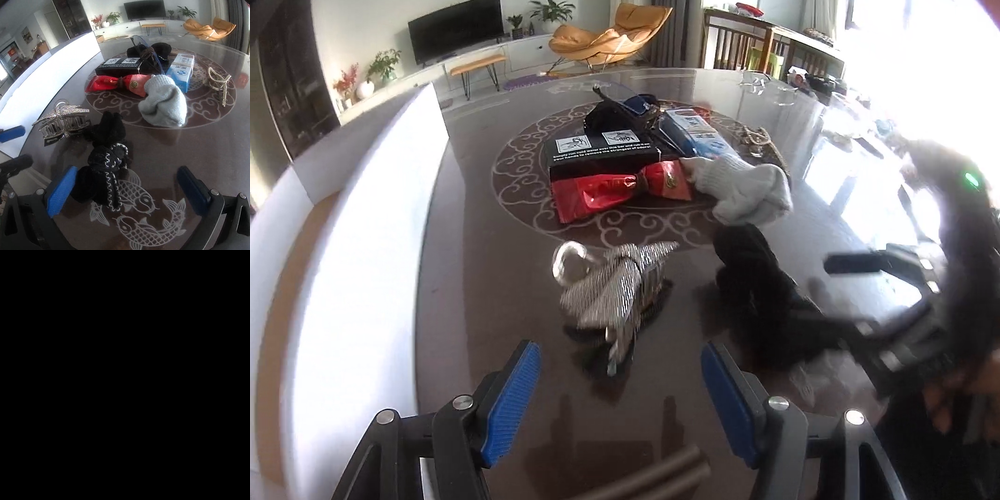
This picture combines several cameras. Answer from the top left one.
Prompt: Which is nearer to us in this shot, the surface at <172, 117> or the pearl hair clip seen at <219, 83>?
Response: The surface at <172, 117>

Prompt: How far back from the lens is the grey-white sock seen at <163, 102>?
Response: About 12.8 cm

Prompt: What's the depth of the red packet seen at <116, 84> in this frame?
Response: About 21.9 cm

